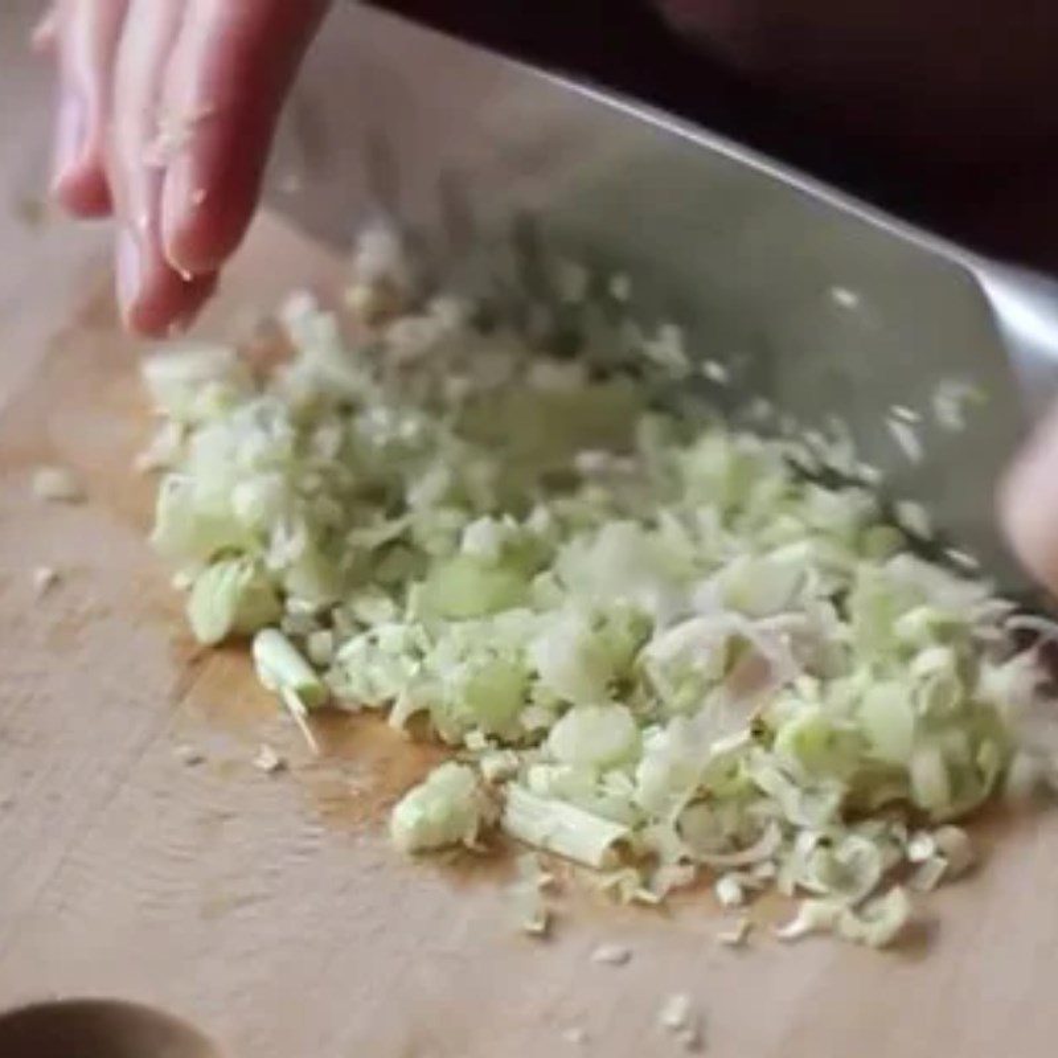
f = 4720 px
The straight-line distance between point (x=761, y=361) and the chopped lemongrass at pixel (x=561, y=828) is 8.4 cm.
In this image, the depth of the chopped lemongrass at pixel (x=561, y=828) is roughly 63.3 cm.
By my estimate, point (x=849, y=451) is 67.4 cm from the camera.
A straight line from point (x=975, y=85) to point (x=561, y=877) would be 14.1 cm long.
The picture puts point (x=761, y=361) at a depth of 67.9 cm.
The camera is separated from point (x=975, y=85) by 69.3 cm.
